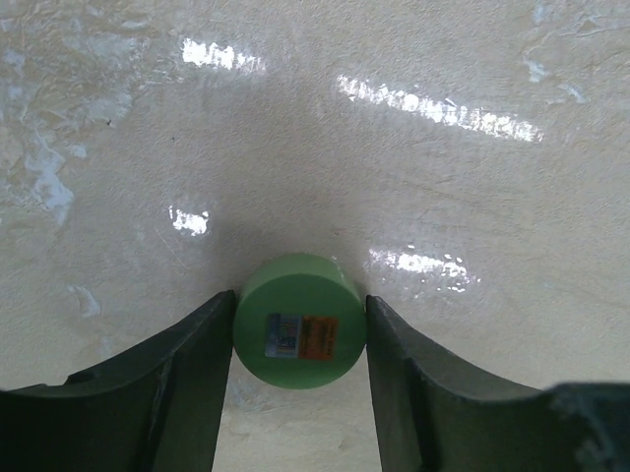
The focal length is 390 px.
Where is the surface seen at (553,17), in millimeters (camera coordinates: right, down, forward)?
(77, -74, 126)

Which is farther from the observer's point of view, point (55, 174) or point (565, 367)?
point (565, 367)

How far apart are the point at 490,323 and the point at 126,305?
14.9cm

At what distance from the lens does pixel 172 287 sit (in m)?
0.147

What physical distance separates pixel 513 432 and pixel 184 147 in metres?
0.124

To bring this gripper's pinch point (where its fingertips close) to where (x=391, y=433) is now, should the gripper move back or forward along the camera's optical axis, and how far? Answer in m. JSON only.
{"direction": "back", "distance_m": 0.053}

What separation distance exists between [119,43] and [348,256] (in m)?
0.105

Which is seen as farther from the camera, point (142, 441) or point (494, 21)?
point (494, 21)

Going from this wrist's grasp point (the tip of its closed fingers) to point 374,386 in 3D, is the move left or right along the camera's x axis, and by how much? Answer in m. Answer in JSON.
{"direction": "right", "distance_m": 0.025}

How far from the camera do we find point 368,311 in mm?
134

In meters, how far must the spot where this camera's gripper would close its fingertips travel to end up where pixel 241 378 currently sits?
0.046

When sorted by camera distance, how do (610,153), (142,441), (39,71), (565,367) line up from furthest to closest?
(565,367), (610,153), (39,71), (142,441)

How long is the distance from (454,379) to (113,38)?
13.6cm

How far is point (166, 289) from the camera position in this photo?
14.8cm

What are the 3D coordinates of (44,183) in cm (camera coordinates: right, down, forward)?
(-9.6, -1.9, 13.2)

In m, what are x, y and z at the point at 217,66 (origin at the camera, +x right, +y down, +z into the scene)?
(-0.034, -0.056, 0.124)

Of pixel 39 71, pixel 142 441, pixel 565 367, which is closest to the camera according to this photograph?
pixel 142 441

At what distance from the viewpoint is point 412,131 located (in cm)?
13.5

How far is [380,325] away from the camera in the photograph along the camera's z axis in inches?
4.46

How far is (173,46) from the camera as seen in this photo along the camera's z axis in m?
0.121

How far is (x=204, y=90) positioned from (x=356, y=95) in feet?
0.167

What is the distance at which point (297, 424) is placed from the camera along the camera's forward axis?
17.3 cm

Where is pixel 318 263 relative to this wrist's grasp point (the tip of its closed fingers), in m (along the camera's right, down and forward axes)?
(0.007, -0.016, -0.008)

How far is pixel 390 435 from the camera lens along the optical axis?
0.318 ft

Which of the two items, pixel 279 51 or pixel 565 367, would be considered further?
pixel 565 367

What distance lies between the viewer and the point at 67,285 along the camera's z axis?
0.144 meters

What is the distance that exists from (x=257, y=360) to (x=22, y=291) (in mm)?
94
